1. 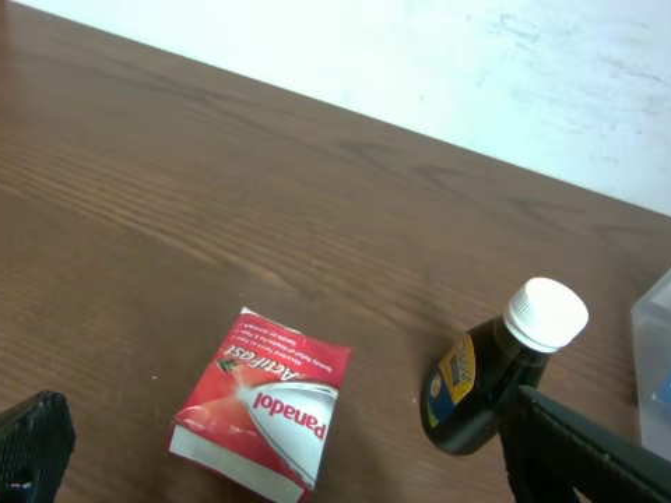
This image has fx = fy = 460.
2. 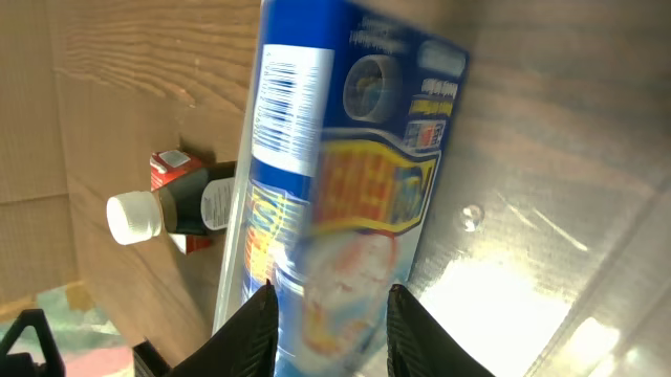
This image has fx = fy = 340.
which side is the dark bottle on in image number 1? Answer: right
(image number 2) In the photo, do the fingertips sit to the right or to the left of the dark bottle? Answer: right
